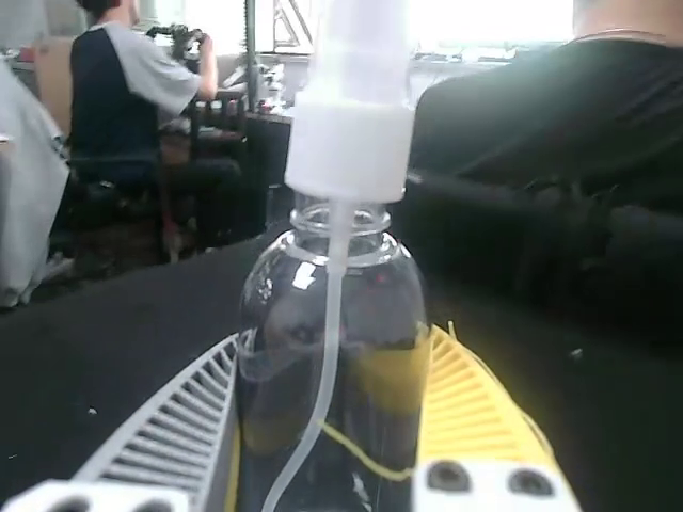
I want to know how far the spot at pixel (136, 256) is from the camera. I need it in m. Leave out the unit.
1.844
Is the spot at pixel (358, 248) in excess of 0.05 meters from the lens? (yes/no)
yes
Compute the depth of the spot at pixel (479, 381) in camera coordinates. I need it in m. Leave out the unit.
0.100
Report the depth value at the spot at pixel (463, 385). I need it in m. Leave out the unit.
0.101
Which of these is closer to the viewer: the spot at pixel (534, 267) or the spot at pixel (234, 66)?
spot at pixel (534, 267)
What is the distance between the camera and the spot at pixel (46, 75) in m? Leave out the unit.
2.092
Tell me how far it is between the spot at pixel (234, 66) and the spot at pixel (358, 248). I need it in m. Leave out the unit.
2.665
